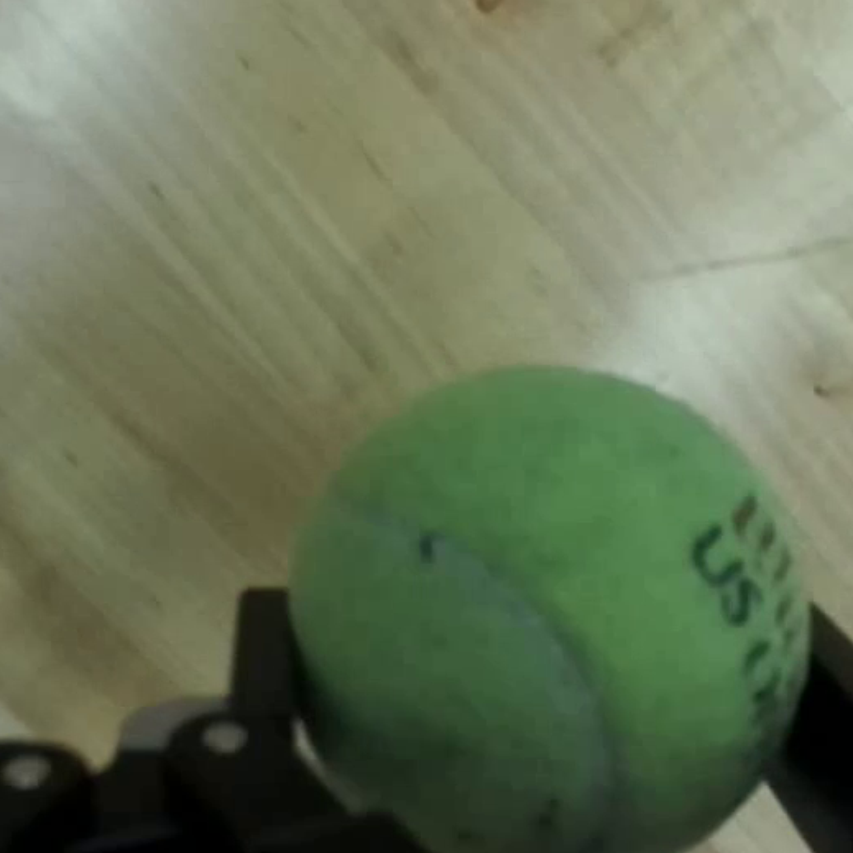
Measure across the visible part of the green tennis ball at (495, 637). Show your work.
True span ~ 5.7 cm
Edge pixels: (303, 671), (803, 583)
Apparent span = sqrt((803 - 303)**2 + (671 - 583)**2) = 508 px
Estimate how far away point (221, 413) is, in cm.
21.9
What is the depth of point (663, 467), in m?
0.13
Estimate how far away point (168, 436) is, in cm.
22.0
